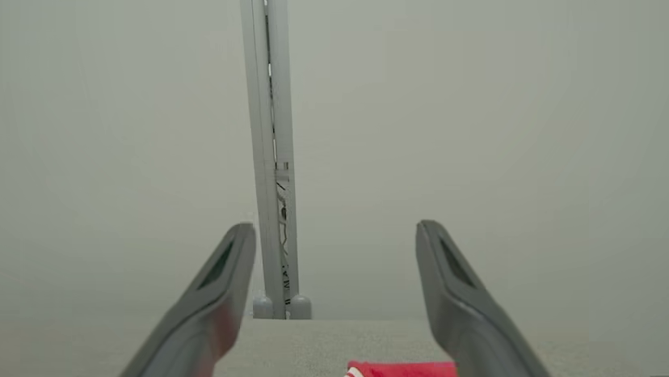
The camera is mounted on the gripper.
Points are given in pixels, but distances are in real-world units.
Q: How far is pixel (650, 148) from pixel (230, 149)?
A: 683 mm
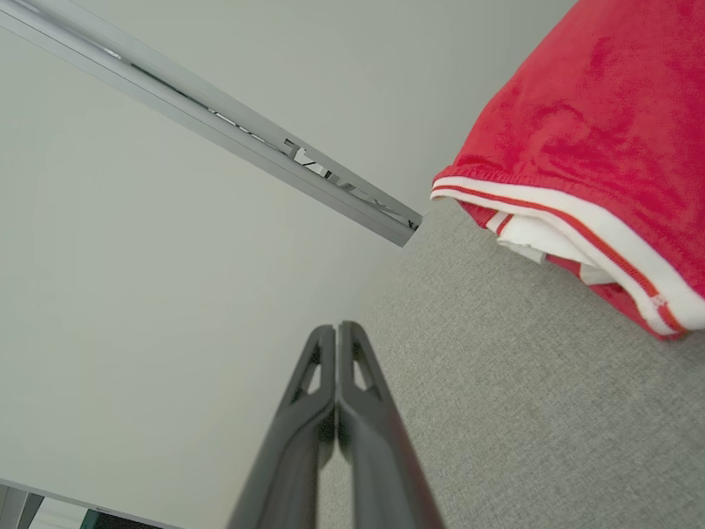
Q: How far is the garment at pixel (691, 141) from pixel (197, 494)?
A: 1123 mm
